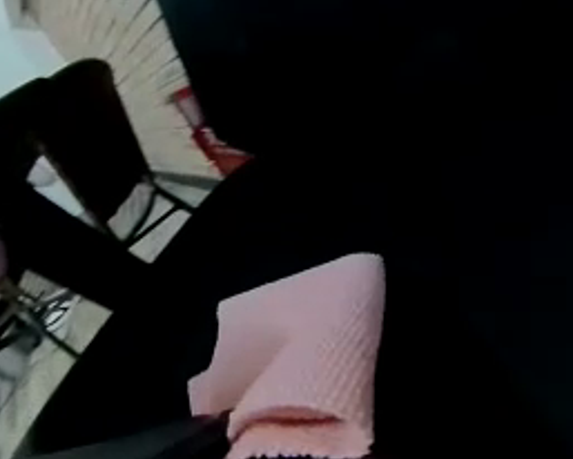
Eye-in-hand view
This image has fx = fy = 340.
How far does the point at [157, 61] lie from the point of view of this shot in feet?

approximately 3.5 feet

For my depth test, please say which of the point at [148, 34] and the point at [119, 43] is the farther object.

the point at [119, 43]

In this picture, how far from the camera is the point at [34, 38] in feet?

approximately 5.5 feet

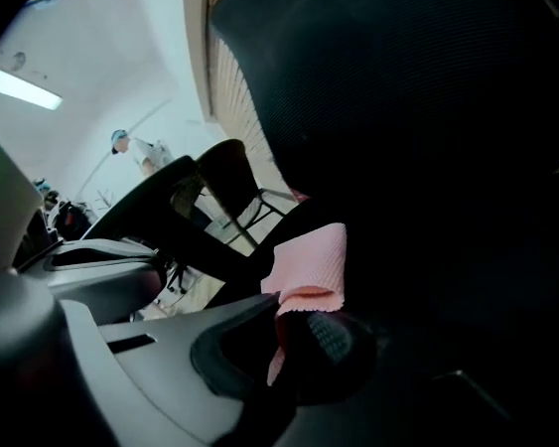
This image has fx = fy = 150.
How far does the point at [193, 145] lie from the point of view of this shot in feet?

approximately 6.3 feet

For my depth test, please say which of the point at [237, 93] and the point at [225, 97] is the farther object.

the point at [225, 97]

In this picture, how far from the camera is the point at [243, 131] in feet?

approximately 4.3 feet

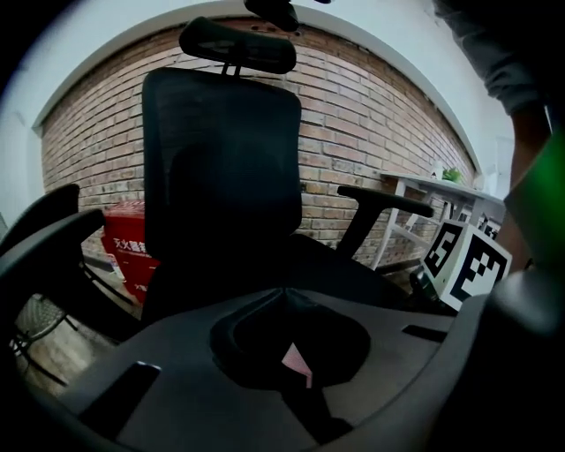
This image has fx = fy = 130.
How far does the point at [246, 190] lie from the point of view of this shot in feet?

approximately 1.2 feet

For my depth test, please say which of the point at [350, 214] and the point at [249, 105] is the farther object.

the point at [350, 214]

In this picture, how far from the camera is the point at [395, 225] in feet?

approximately 1.8 feet

